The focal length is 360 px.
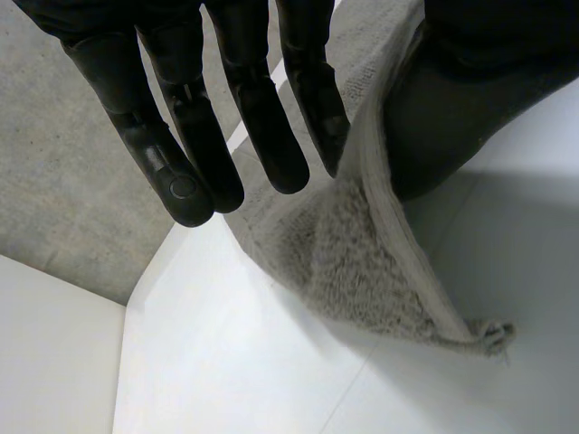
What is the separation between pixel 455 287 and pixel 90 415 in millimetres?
388

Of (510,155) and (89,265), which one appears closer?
(510,155)

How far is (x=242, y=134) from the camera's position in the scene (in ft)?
1.94

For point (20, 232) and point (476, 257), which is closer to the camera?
point (476, 257)

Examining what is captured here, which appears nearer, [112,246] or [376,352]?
[376,352]

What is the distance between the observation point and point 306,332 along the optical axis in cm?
17.2

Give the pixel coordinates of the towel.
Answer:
(363,262)

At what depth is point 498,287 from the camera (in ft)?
0.35

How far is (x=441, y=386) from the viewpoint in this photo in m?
0.11

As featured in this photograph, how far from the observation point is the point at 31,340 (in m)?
0.41

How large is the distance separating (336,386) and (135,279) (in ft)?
1.86

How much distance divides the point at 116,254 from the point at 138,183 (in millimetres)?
129

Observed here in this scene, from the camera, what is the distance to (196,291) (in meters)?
0.34

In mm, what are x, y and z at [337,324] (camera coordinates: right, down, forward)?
(21, 46, 156)

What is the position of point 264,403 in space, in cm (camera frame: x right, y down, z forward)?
(-1.2, 8.9, 17.0)

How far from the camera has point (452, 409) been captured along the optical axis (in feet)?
0.33

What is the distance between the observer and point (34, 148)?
1.740ft

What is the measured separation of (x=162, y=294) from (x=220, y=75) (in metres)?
0.38
